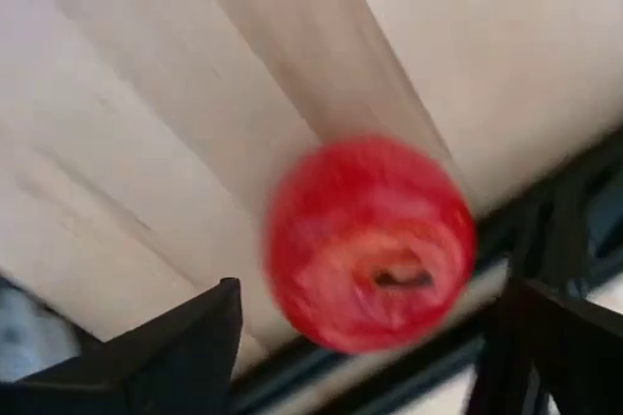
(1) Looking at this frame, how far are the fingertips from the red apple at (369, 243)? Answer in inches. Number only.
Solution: 1.1
